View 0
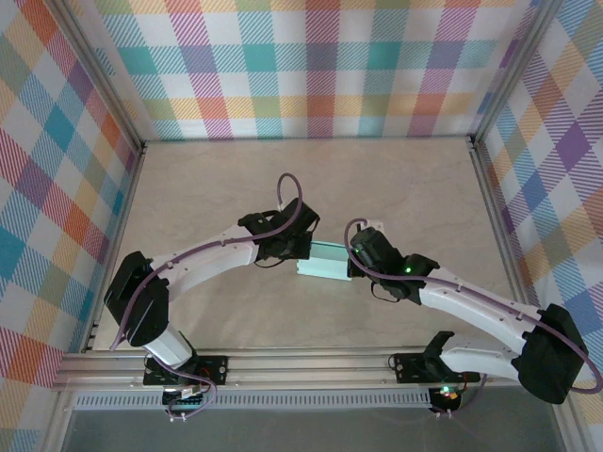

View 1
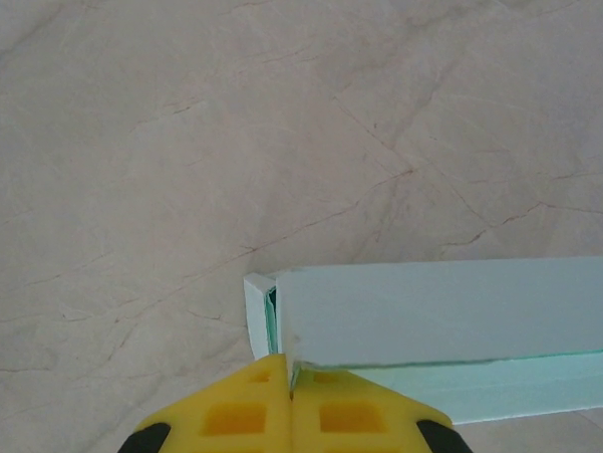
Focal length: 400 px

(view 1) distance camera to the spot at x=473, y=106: 22.8 centimetres
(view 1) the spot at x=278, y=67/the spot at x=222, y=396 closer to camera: the spot at x=222, y=396
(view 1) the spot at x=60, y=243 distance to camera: 18.7 centimetres
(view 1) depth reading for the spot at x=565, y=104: 23.9 centimetres
